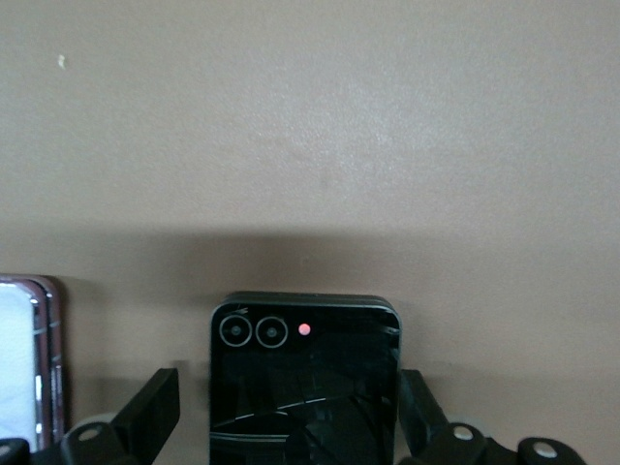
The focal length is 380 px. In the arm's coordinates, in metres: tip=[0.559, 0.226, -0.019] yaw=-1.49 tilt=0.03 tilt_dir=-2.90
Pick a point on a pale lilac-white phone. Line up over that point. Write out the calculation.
Pale lilac-white phone: at (24, 358)
Going straight down, the gripper lands at: (289, 378)
Error right in the image: about -0.093 m
Error up in the image: about 0.024 m
Image right, in the arm's axes = (cos(yaw), sin(yaw)) = (cos(-1.49), sin(-1.49)) = (0.081, -0.997)
Image up, in the arm's axes = (-sin(yaw), cos(yaw)) = (0.997, 0.081)
Move = error right * image right + error up * image up = -0.093 * (0.081, -0.997) + 0.024 * (0.997, 0.081) = (0.016, 0.095) m
Target = tip + move = (0.559, 0.226) + (0.016, 0.095) = (0.575, 0.321) m
Distance to move = sqrt(0.016^2 + 0.095^2) = 0.096 m
Lined up before moving (within 0.02 m)? 0.096 >= 0.02, so no
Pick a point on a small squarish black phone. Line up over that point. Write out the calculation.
Small squarish black phone: at (305, 378)
Going straight down, the gripper lands at: (289, 378)
Error right in the image: about 0.008 m
Error up in the image: about 0.012 m
Image right, in the arm's axes = (cos(yaw), sin(yaw)) = (cos(-1.49), sin(-1.49)) = (0.081, -0.997)
Image up, in the arm's axes = (-sin(yaw), cos(yaw)) = (0.997, 0.081)
Move = error right * image right + error up * image up = 0.008 * (0.081, -0.997) + 0.012 * (0.997, 0.081) = (0.013, -0.007) m
Target = tip + move = (0.559, 0.226) + (0.013, -0.007) = (0.572, 0.219) m
Distance to move = sqrt(0.013^2 + (-0.007)^2) = 0.015 m
Lined up before moving (within 0.02 m)? 0.015 < 0.02, so yes
